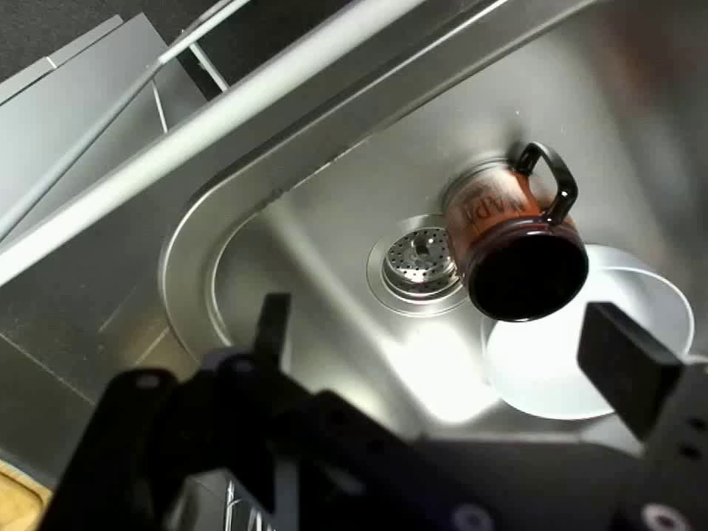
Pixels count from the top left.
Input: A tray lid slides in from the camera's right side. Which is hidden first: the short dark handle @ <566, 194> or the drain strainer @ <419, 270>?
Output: the short dark handle
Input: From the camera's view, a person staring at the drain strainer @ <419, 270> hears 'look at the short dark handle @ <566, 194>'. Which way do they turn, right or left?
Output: right
